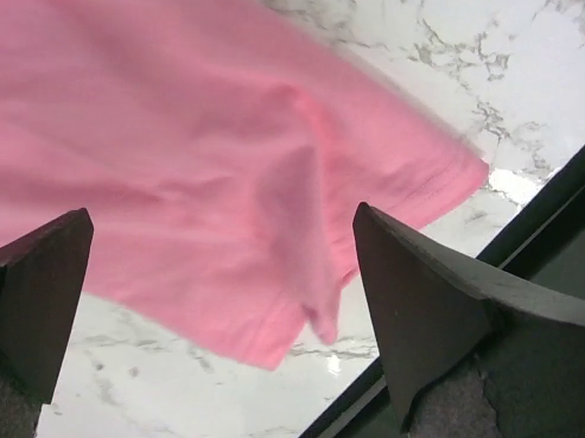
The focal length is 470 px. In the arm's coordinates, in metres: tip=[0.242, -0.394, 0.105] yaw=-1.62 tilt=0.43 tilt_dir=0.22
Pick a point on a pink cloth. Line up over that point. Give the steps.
Pink cloth: at (43, 63)
Going straight down, the gripper lands at: (242, 120)
Gap right in the image ≈ -0.093 m
Gap up in the image ≈ 0.026 m
Image right, in the arm's axes = (cos(yaw), sin(yaw)) = (cos(-1.62), sin(-1.62)) = (-0.049, -0.999)
Image up, in the arm's axes = (-sin(yaw), cos(yaw)) = (0.999, -0.049)
Move = gap right × image right + gap up × image up = -0.093 × (-0.049, -0.999) + 0.026 × (0.999, -0.049) = (0.031, 0.092) m
Goal = tip + move = (0.242, -0.394) + (0.031, 0.092) = (0.273, -0.302) m
Length of the move = √(0.031² + 0.092²) = 0.097 m
Lined up already (within 0.02 m)? 0.097 ≥ 0.02, so no
